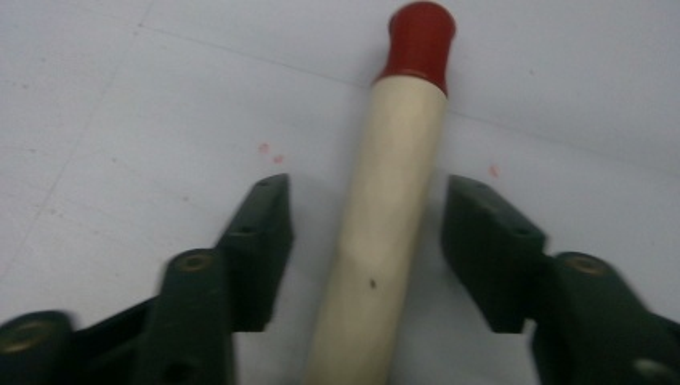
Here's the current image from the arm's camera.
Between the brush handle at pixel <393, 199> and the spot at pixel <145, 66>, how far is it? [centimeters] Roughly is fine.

Around 10 cm

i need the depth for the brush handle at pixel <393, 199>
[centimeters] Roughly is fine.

Around 10 cm

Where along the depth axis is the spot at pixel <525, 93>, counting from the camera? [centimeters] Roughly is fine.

Around 12 cm

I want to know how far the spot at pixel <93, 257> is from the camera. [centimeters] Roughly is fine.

Around 11 cm

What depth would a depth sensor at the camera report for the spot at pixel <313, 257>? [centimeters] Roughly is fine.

Around 11 cm

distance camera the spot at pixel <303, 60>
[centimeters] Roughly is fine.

Around 13 cm

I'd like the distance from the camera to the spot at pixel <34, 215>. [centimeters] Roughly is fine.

Around 11 cm

